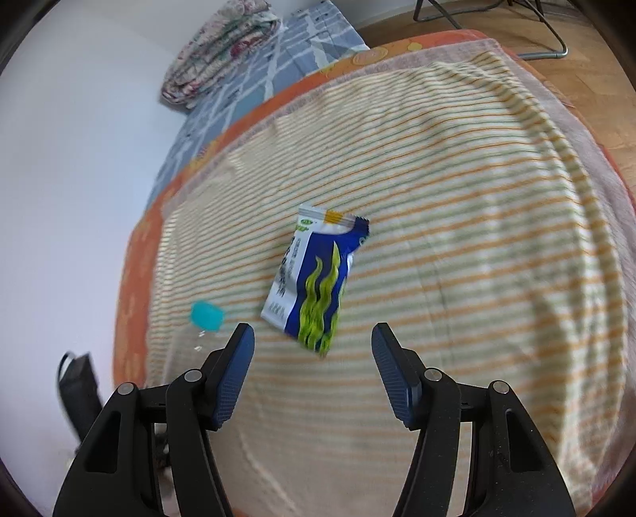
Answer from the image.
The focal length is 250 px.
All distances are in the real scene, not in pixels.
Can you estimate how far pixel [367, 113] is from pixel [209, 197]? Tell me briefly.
I'd say 246 millimetres.
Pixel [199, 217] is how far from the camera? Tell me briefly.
That's 332 millimetres.
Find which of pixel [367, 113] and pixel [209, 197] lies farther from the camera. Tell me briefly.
I'd go with pixel [209, 197].
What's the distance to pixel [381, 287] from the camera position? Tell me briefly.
Depth: 156 millimetres.
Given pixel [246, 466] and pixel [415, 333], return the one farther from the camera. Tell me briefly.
Pixel [246, 466] is the more distant one.
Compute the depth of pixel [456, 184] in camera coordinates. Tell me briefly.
It's 143 millimetres away.
